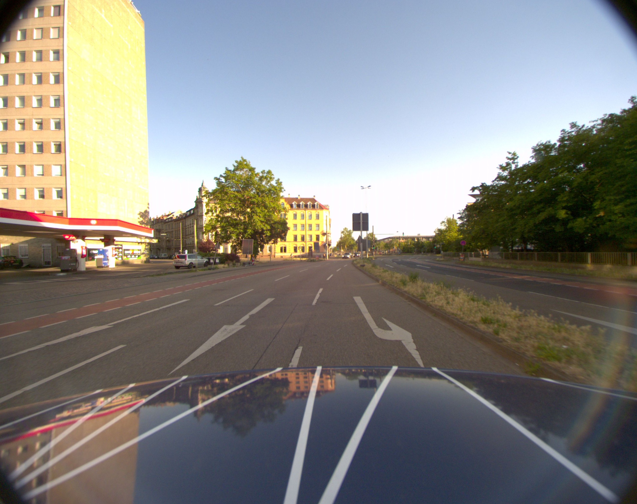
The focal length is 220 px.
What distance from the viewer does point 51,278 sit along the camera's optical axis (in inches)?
645

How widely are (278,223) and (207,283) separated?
22.5 m

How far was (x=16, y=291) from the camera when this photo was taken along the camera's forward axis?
36.7ft

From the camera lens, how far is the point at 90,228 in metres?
18.2

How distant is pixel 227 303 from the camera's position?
25.5 feet

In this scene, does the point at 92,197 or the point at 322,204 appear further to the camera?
the point at 322,204

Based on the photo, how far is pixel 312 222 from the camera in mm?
70336

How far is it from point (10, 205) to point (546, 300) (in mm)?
49335

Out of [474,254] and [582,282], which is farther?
[474,254]

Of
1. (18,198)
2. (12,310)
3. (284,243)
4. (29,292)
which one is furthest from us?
(284,243)

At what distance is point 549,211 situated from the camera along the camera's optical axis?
1535 centimetres

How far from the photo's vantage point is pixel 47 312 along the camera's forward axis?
7.39 m

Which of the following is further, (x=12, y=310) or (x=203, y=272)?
(x=203, y=272)

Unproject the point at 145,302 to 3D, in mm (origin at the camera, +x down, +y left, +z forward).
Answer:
(1825, 6659, 8537)

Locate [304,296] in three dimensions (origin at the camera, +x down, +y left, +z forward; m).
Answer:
(1.63, 0.60, 8.80)

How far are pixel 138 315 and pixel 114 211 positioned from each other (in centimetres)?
3687

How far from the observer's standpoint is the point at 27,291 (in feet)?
36.9

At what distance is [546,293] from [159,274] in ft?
81.4

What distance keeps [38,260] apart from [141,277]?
24.3 m

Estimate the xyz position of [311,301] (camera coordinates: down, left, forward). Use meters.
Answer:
(1.62, 0.31, 7.82)

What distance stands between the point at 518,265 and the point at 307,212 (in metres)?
56.7

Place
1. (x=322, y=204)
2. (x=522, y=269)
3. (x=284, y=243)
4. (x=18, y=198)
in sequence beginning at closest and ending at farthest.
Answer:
(x=522, y=269), (x=18, y=198), (x=284, y=243), (x=322, y=204)

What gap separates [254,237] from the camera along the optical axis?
36.0 m
